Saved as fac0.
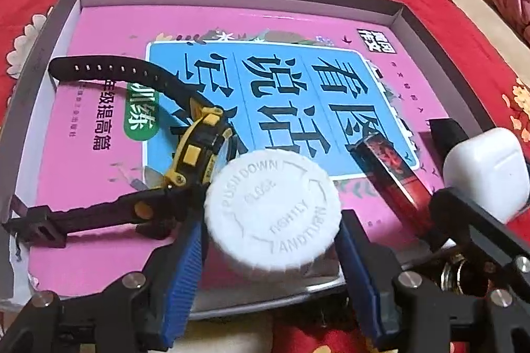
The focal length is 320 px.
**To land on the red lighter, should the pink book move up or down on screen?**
down

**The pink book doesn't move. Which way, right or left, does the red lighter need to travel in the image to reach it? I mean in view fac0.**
left

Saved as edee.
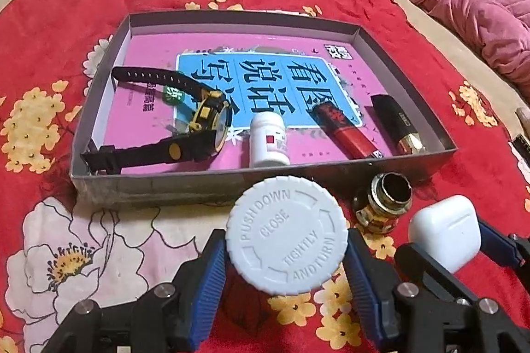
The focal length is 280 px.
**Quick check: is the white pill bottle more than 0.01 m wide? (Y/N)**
Y.

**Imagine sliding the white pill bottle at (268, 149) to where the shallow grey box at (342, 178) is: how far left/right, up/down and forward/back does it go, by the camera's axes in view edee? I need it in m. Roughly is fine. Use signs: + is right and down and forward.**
(0.05, 0.02, 0.02)

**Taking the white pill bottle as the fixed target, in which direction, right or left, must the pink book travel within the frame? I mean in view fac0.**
right

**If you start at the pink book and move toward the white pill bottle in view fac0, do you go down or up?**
down

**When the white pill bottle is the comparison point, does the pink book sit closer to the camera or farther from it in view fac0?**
farther

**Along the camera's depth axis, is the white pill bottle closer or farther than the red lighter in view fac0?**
closer

